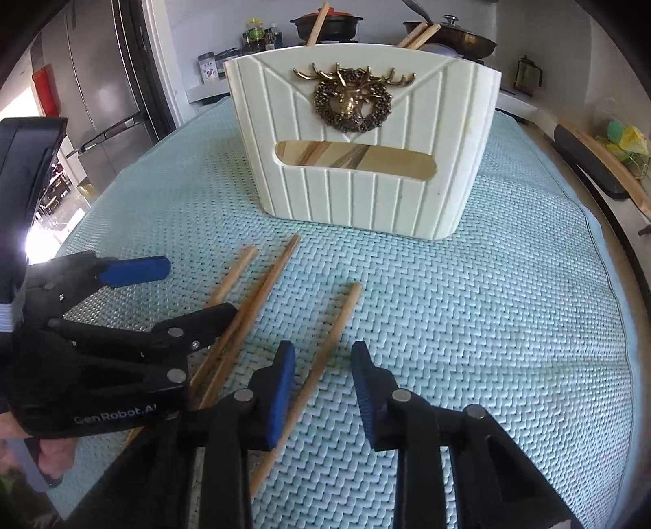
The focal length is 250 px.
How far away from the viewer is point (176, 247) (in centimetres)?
18.7

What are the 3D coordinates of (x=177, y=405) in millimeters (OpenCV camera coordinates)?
(-52, 44, 71)

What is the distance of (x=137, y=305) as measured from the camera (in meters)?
0.15

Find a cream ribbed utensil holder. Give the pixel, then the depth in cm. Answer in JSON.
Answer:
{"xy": [358, 162], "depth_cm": 13.2}

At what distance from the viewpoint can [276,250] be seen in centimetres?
17.0

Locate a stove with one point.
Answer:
[339,41]

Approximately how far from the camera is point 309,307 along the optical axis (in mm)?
144

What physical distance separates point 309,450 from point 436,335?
0.299 feet

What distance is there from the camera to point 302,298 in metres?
0.15

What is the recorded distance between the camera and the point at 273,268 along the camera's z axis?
0.520 ft

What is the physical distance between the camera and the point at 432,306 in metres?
0.14

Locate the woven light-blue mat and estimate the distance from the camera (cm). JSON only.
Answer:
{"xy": [508, 325], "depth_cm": 12.5}

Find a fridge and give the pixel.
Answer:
(101,81)

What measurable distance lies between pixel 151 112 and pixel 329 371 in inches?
37.08

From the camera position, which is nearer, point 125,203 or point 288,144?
point 288,144

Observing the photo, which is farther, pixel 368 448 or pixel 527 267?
pixel 527 267

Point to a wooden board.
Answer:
[616,167]

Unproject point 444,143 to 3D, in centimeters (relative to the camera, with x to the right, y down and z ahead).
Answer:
(6.4, -7.2, 10.4)

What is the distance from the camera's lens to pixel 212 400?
113 millimetres

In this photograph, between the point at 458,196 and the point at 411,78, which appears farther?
the point at 458,196

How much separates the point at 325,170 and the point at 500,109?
62.4 cm

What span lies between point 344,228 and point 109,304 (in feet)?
0.69
